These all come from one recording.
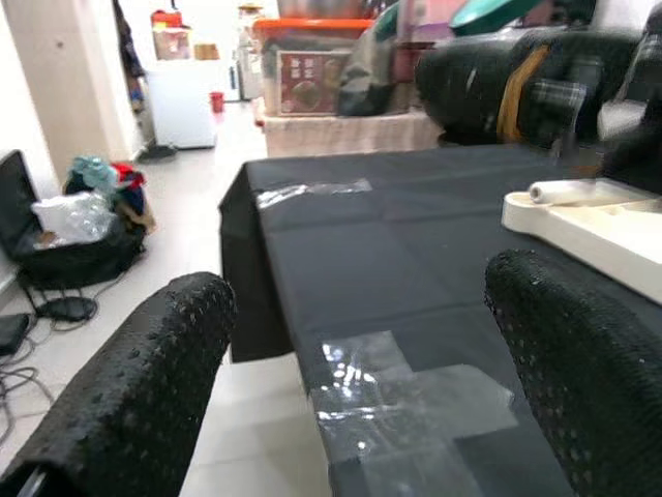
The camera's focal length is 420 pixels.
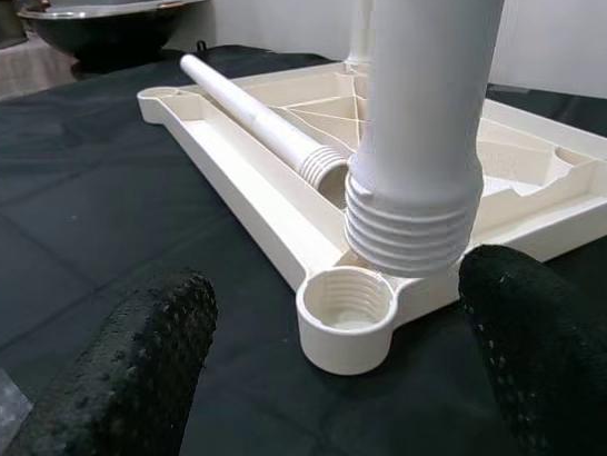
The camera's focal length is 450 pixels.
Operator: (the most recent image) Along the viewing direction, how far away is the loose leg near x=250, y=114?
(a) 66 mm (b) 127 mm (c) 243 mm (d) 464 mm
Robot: (d)
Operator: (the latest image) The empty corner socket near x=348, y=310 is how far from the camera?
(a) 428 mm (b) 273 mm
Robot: (b)
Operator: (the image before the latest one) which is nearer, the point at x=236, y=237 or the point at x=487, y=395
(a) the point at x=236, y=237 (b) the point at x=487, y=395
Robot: (b)
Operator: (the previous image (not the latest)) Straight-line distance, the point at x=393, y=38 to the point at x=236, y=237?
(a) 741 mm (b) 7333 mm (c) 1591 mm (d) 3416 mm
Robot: (a)
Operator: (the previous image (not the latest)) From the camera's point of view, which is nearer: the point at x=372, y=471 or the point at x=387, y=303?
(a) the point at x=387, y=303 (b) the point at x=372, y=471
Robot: (b)
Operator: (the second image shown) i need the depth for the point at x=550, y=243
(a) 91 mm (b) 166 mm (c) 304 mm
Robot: (c)
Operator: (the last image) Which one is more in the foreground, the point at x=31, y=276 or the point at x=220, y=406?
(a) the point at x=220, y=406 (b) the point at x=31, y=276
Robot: (a)
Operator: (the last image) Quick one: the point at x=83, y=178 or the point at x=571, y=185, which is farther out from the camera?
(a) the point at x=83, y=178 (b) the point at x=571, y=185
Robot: (a)
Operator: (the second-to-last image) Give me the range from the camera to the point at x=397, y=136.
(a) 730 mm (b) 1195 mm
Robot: (b)
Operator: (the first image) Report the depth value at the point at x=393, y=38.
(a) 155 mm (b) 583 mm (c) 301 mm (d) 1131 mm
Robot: (d)
